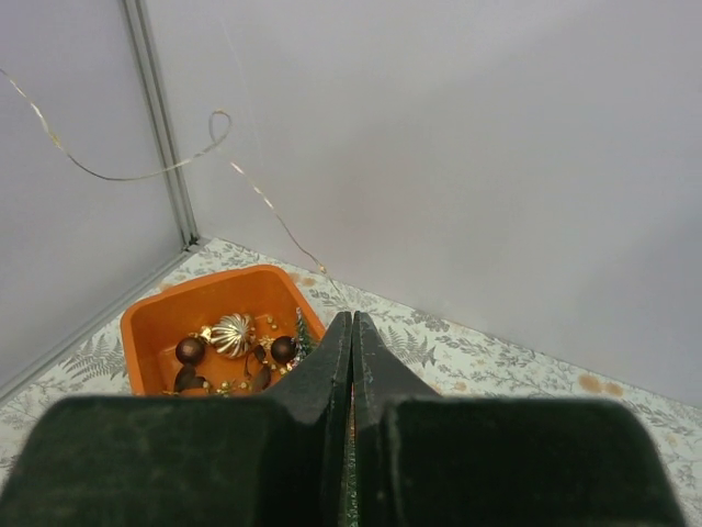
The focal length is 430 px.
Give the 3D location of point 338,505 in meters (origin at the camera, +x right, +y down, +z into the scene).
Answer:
(-0.003, 0.040, 0.072)

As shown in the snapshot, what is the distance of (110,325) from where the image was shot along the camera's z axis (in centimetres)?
80.9

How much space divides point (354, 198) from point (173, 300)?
36.2cm

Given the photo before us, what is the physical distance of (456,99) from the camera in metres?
0.604

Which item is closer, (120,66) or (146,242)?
(120,66)

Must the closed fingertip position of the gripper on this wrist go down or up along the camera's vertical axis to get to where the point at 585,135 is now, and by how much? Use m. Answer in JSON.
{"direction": "up", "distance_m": 0.194}

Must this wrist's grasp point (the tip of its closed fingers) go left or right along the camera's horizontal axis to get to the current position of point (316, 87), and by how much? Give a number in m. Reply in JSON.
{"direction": "left", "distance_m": 0.061}

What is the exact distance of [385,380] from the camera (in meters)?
0.086

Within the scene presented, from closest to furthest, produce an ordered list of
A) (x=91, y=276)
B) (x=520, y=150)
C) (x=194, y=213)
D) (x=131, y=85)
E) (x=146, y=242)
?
1. (x=520, y=150)
2. (x=131, y=85)
3. (x=91, y=276)
4. (x=146, y=242)
5. (x=194, y=213)

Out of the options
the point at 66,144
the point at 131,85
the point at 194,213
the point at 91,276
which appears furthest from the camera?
the point at 194,213

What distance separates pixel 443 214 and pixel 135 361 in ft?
1.738

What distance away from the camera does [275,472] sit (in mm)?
34

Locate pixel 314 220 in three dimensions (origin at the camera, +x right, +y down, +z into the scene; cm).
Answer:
(-8.2, -9.6, 85.8)

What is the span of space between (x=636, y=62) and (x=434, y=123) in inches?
10.05

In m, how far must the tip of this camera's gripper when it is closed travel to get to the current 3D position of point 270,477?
0.117

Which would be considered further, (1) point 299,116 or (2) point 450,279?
(2) point 450,279

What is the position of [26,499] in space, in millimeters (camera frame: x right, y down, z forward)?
(-23, 16, 29)

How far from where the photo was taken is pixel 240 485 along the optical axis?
3.0 cm

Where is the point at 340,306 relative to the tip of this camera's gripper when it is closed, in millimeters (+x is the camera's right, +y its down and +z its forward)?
(-28, 59, 730)

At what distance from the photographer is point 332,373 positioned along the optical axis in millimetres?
93

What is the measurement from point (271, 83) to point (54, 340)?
0.616 metres

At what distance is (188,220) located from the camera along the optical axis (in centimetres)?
101.4

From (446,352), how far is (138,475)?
0.805 metres

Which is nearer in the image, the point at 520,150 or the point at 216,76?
the point at 520,150

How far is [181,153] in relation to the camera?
0.908 metres

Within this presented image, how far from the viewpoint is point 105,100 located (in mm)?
752

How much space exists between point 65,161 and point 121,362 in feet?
1.170
